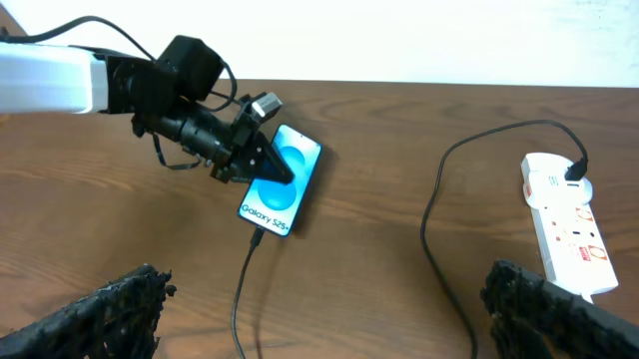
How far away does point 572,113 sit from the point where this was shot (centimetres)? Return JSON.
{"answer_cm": 55.6}
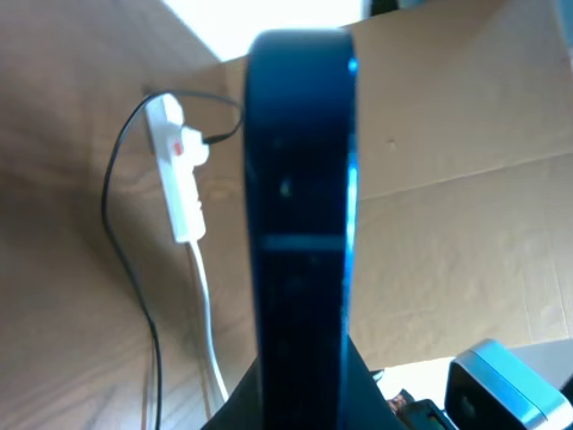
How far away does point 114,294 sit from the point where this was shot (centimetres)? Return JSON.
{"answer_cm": 39.8}
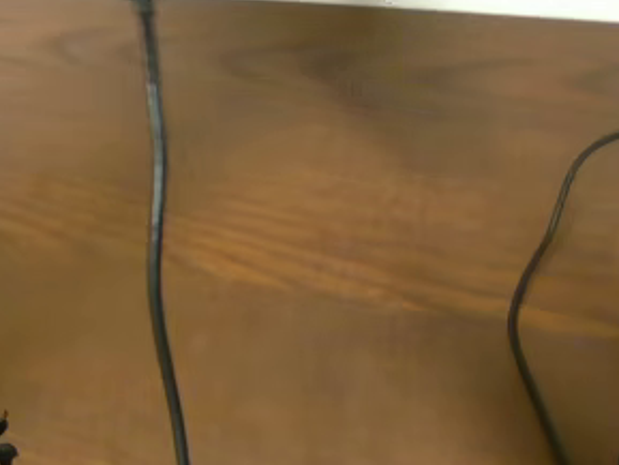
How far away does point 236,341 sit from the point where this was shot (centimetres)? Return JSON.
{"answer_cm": 47.8}
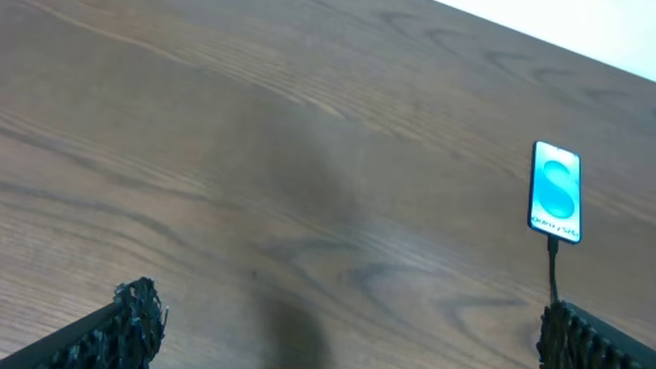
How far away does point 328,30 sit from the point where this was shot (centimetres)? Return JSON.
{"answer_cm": 68.0}
